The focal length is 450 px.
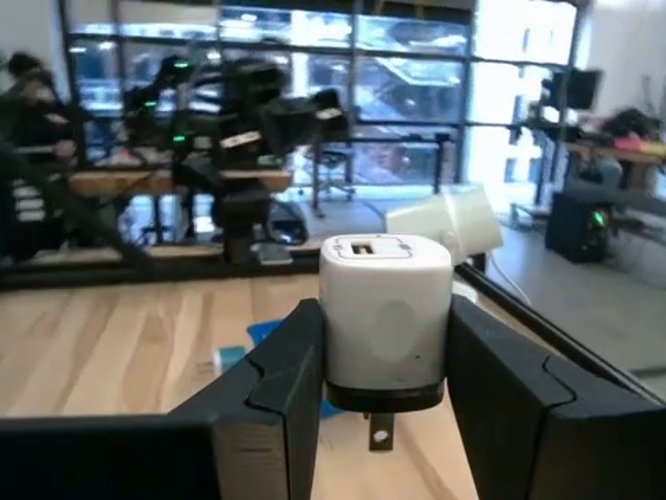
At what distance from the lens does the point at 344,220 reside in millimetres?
3598

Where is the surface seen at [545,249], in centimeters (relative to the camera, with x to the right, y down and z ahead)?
(168.8, -0.6, 350.9)

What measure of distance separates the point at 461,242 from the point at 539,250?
125.72 inches

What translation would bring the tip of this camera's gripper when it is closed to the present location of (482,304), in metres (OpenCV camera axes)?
(0.205, 0.063, 0.548)

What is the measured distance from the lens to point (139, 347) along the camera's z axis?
20.91 inches

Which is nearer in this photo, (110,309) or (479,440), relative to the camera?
(479,440)

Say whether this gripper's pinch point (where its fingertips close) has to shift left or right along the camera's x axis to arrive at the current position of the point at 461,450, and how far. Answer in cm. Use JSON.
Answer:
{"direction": "right", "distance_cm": 9.5}

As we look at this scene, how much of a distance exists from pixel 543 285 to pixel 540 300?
10.71 inches

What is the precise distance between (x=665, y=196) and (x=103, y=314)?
346.6cm

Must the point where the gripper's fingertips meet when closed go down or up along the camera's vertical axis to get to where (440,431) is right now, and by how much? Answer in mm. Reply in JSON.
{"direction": "down", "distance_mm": 146}

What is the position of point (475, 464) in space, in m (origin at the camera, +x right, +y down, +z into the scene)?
(0.027, 0.041, 0.085)

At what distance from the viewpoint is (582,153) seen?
345.7 cm

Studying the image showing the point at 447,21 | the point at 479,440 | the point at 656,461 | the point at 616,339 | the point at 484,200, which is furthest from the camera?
the point at 447,21

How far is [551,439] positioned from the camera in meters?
0.06

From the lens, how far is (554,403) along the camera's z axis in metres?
0.06

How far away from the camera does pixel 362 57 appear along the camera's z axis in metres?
4.18

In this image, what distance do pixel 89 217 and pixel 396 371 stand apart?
0.69m

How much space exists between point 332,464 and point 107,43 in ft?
12.29

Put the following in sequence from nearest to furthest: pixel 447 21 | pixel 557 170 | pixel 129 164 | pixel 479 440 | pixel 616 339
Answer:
pixel 479 440 → pixel 129 164 → pixel 616 339 → pixel 557 170 → pixel 447 21

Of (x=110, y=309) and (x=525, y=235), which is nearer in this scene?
(x=110, y=309)

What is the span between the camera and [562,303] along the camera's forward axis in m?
2.57

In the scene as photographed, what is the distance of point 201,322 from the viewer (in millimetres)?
590

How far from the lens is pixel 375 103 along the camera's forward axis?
4305mm

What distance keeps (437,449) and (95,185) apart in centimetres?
159.1

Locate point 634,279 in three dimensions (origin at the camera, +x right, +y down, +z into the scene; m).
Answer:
(2.030, 0.201, 2.946)

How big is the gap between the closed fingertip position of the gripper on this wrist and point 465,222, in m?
0.53

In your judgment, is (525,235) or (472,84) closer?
(525,235)
